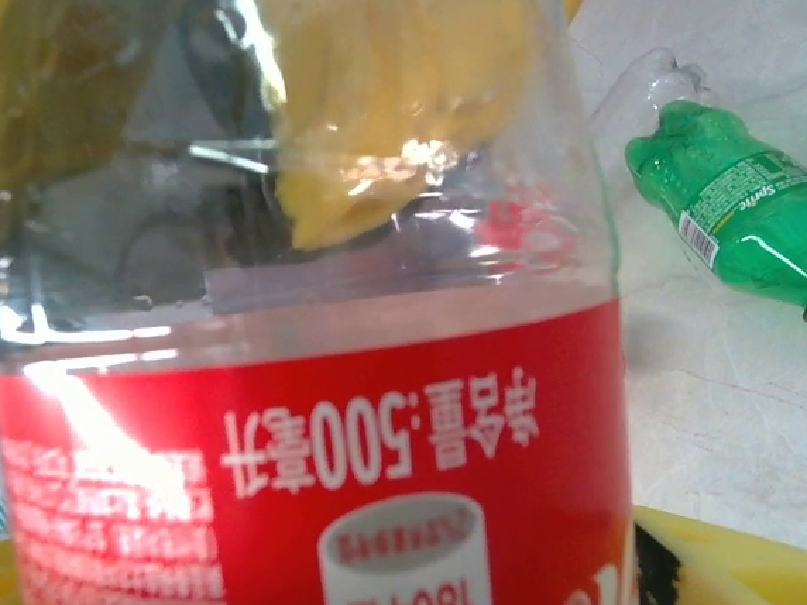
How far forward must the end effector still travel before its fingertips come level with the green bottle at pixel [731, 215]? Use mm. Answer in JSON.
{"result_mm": 198}
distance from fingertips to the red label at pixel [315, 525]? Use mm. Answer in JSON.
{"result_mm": 42}
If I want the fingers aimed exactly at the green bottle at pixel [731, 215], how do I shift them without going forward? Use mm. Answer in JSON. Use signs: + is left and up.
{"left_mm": -177, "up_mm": 3}
